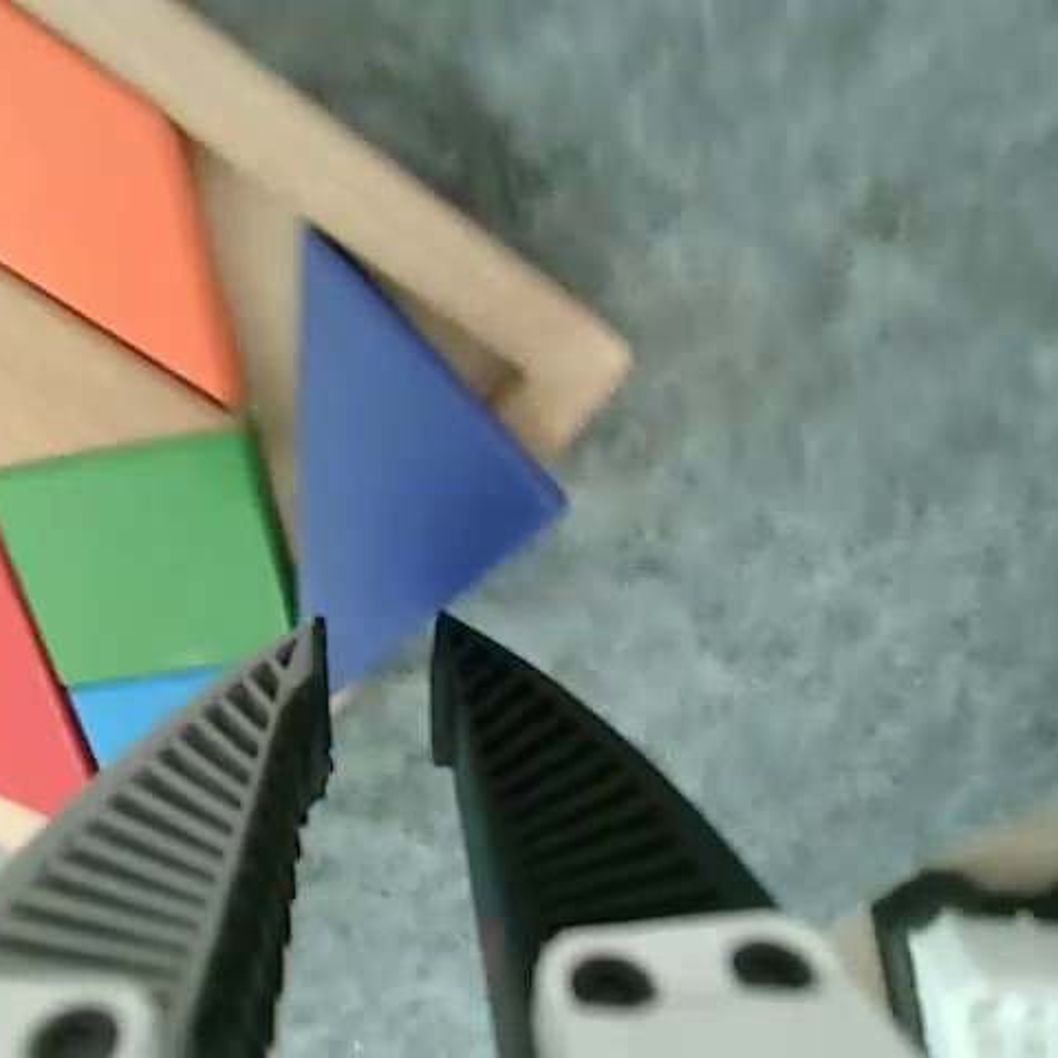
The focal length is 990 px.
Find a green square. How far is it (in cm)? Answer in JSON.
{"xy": [142, 545], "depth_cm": 13.5}
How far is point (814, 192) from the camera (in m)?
0.126
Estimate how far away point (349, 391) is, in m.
0.124
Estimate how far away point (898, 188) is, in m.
0.126
